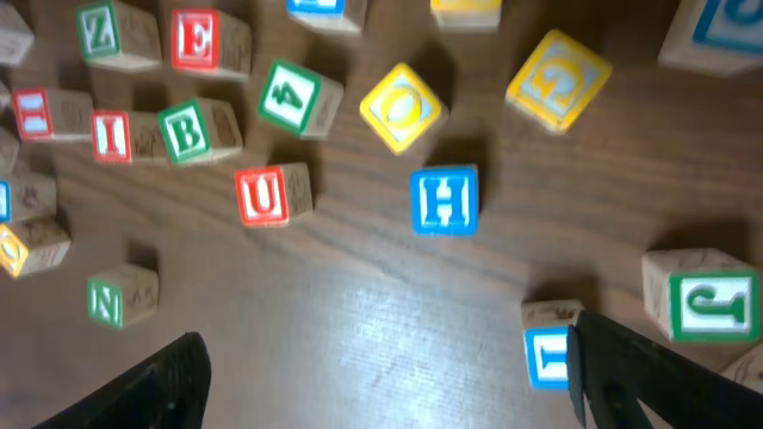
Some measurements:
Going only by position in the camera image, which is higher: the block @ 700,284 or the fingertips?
In the camera image, the block @ 700,284 appears higher than the fingertips.
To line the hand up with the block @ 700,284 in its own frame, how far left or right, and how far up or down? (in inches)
Shift 5.2in right and 0.8in down.
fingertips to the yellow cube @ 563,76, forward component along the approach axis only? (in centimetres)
Roughly 9.6cm ahead of the tips.
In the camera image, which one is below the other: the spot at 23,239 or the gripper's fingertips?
The gripper's fingertips appear below the spot at 23,239 in the camera image.
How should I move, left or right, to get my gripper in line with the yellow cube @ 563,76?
Pretty sure it's right.
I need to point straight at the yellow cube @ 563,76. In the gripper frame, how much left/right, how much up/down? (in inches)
You'd move 3.0in right and 2.2in up.
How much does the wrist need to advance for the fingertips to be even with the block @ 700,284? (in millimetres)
59mm or so.
